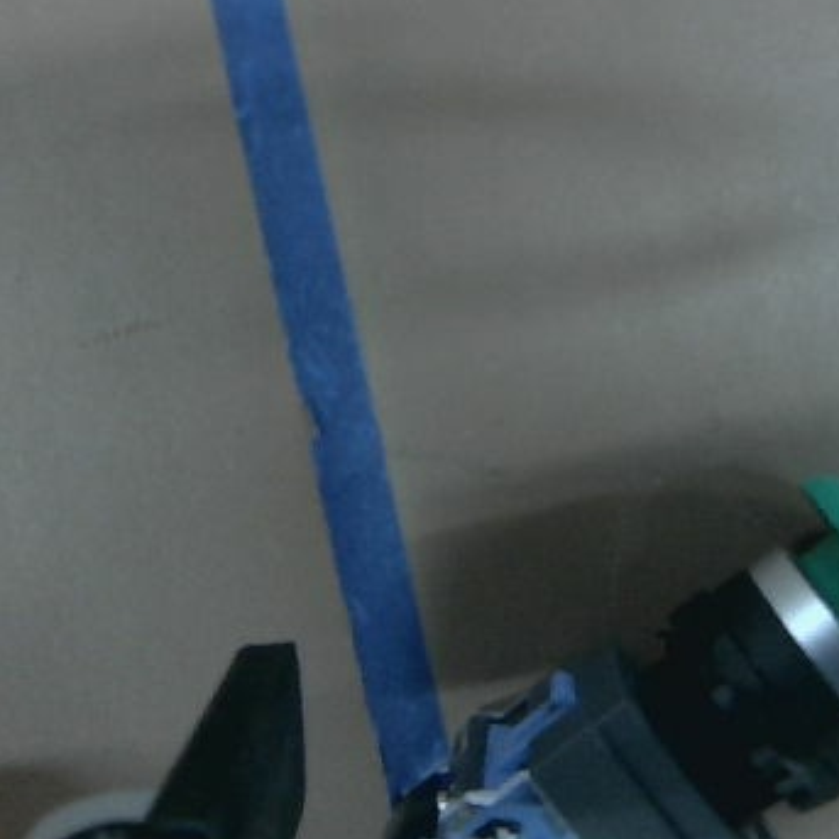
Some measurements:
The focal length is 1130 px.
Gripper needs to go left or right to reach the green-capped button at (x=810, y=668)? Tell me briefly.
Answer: Looks like right.
